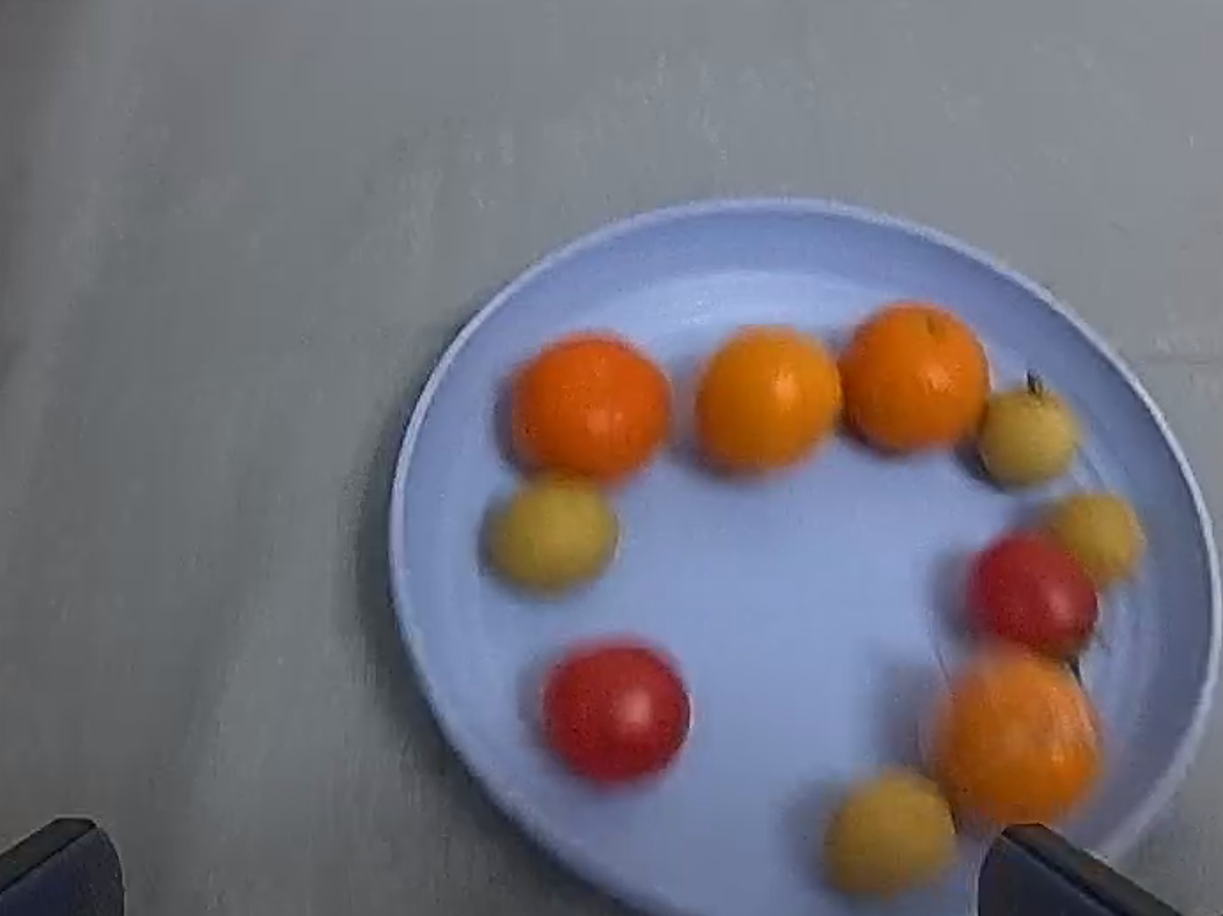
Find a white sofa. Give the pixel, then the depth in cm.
I can't see the white sofa here.
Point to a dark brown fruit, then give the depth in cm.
There isn't a dark brown fruit in this view.
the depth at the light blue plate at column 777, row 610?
30.6 cm
